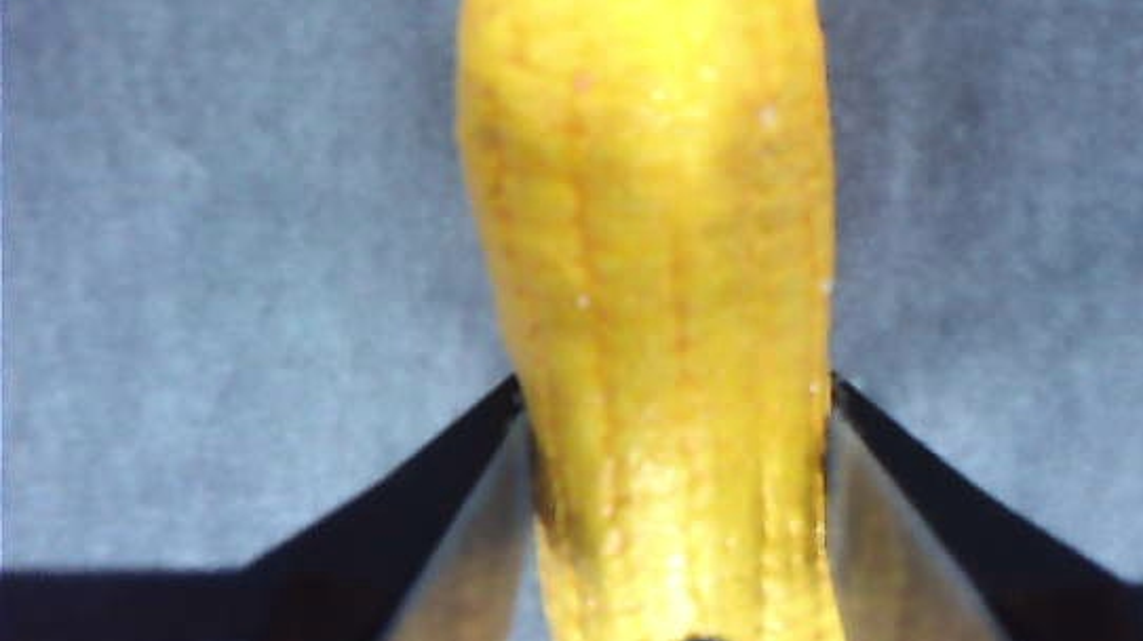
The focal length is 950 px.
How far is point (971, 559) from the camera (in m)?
0.091
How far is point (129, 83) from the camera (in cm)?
13.9
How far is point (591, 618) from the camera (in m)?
0.119
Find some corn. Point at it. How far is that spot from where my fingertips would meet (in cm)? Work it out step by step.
Where the fingertips would meet: at (699, 442), depth ≈ 12.3 cm
Corn: at (644, 102), depth ≈ 10.1 cm
Ahead = object depth - fingertip depth = 10.1 - 12.3 = -2.2 cm
Right of the fingertips ≈ -0.6 cm
Down from the fingertips ≈ -4.2 cm
Straight-line distance = √(ahead² + right² + down²) = √((-2.2)² + (-0.6)² + (-4.2)²) = 4.8 cm
